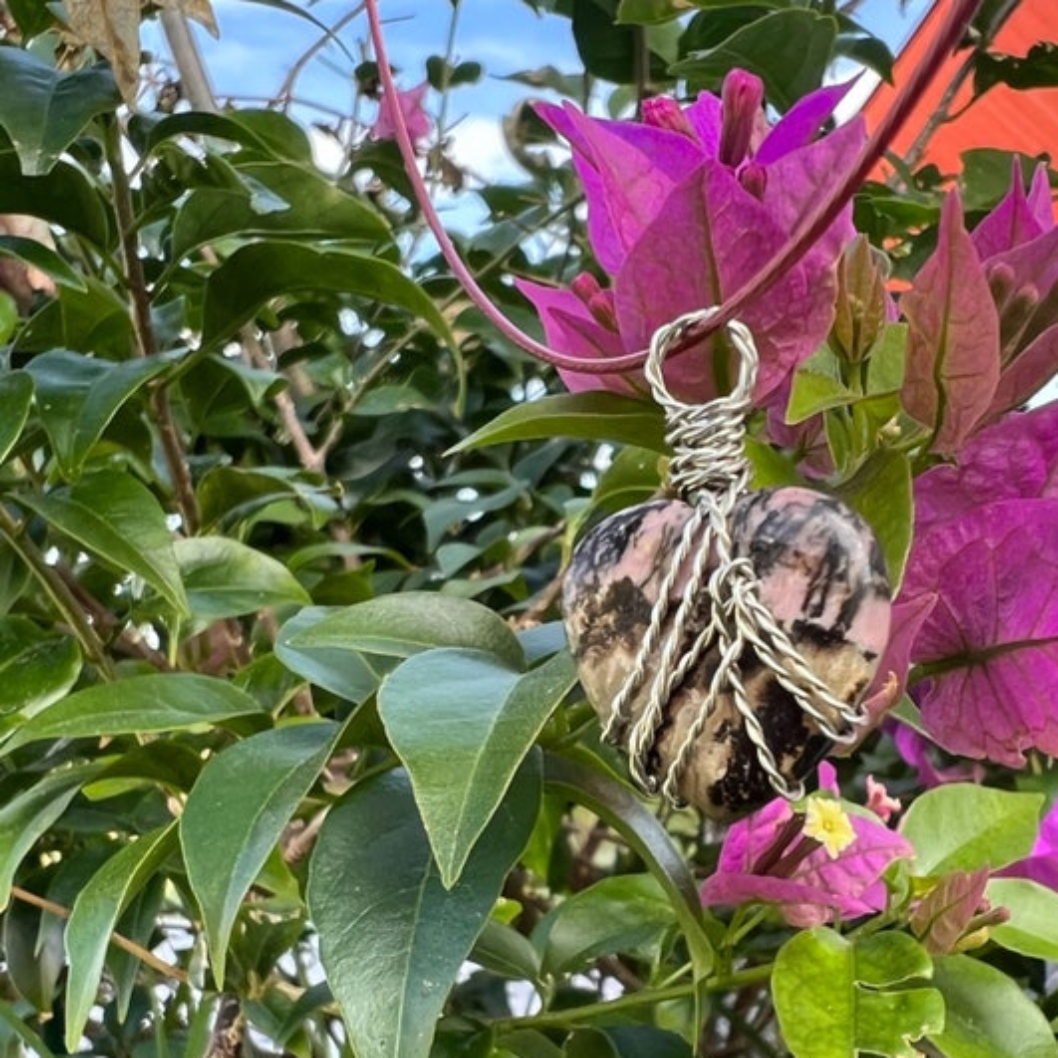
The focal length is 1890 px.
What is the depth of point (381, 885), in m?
0.202
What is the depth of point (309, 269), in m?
0.284
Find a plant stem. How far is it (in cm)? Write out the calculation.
Position in the image: (146, 331)
Opposite edges: (110, 120), (190, 530)
Size in the image = sqrt((190 - 110)^2 + (530 - 120)^2) = 418 px
Physical size: about 6.8 cm
Distance from the camera = focal length * physical size / size in the image = 1890 * 6.8 / 418 = 30.7 cm
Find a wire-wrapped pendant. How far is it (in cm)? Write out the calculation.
Position in the image: (726, 616)
Opposite edges: (702, 313), (738, 815)
Size in the image = sqrt((738 - 702)^2 + (815 - 313)^2) = 503 px
Physical size: about 4.7 cm
Distance from the camera = focal length * physical size / size in the image = 1890 * 4.7 / 503 = 17.7 cm
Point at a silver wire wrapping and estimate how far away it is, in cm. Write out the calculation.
Position in the image: (720, 580)
Opposite edges: (684, 803), (704, 309)
Size in the image = sqrt((704 - 684)^2 + (803 - 309)^2) = 494 px
Physical size: about 4.7 cm
Distance from the camera = focal length * physical size / size in the image = 1890 * 4.7 / 494 = 18.0 cm
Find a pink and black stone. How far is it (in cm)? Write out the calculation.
Position in the image: (797, 596)
Opposite edges: (582, 676), (885, 584)
Size in the image = sqrt((885 - 582)^2 + (676 - 584)^2) = 317 px
Physical size: about 3.0 cm
Distance from the camera = focal length * physical size / size in the image = 1890 * 3.0 / 317 = 17.9 cm
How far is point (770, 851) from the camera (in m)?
0.231
